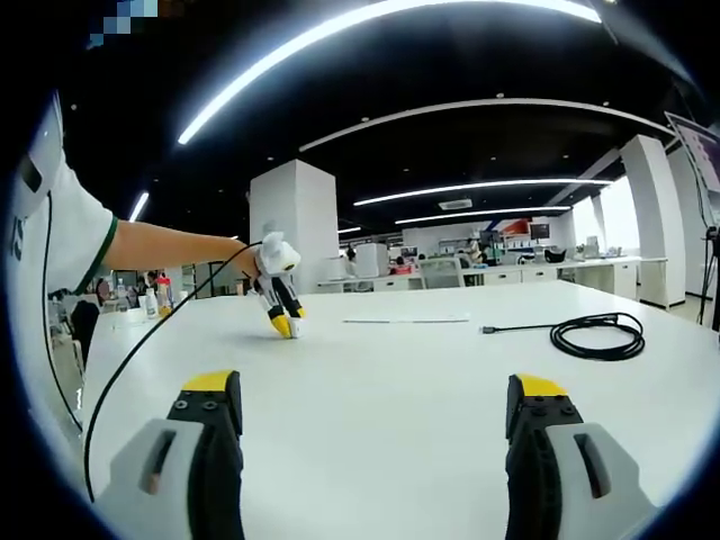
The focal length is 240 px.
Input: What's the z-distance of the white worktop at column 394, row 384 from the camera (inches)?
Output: About 9.1 inches from the camera.
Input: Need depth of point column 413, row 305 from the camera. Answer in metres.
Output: Depth: 0.700 metres.
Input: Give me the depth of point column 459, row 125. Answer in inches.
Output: Approximately 102.6 inches.
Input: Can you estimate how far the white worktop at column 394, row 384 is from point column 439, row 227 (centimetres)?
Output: Best guess: 555.8 centimetres.
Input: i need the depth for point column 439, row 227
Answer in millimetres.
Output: I'd estimate 5432 millimetres.
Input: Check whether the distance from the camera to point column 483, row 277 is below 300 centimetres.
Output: yes
